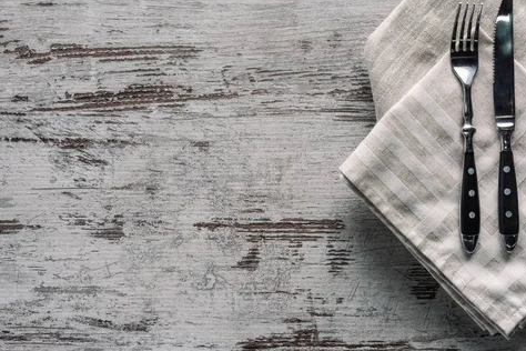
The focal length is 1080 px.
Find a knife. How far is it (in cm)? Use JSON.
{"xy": [506, 122], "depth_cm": 87.5}
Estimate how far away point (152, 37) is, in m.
0.940
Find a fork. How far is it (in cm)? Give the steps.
Position in the image: (466, 78)
Opposite edges: (466, 4), (471, 251)
Size in the image = sqrt((471 - 466)^2 + (251 - 4)^2) = 247 px
Actual size: about 20.1 cm
Distance = focal length * actual size / size in the image = 1080 * 20.1 / 247 = 87.9 cm
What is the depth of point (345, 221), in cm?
93.2
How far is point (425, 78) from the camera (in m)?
0.881
